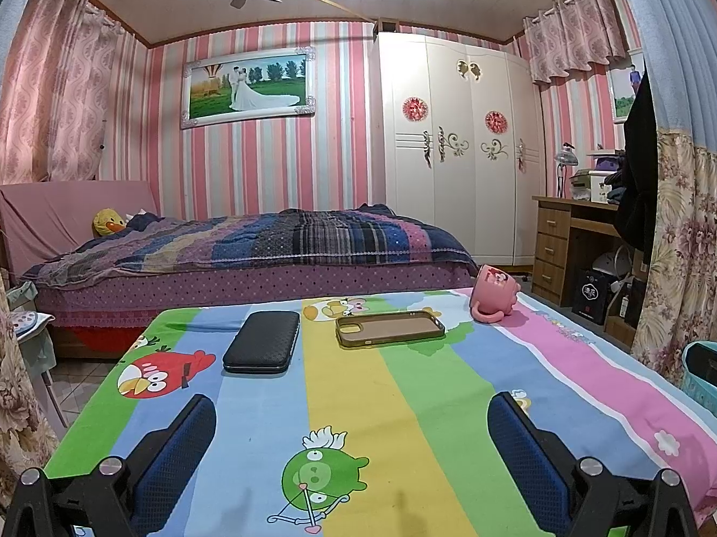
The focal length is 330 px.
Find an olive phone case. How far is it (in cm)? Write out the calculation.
Pixel: (390, 328)
Endpoints: (336, 333), (439, 321)
Span in pixels = √((439 − 336)² + (333 − 321)²) = 104 px
Real span ≈ 15.7 cm
Distance = focal length × real span / span in pixels = 330 × 15.7 / 104 = 49.8 cm
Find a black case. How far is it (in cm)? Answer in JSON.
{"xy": [261, 342], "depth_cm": 41.9}
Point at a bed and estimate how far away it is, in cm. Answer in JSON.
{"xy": [252, 253], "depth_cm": 121.7}
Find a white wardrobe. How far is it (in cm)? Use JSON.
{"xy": [463, 145], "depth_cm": 245.9}
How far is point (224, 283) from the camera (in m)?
1.205
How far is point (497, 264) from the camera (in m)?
2.793
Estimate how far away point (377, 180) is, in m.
2.891
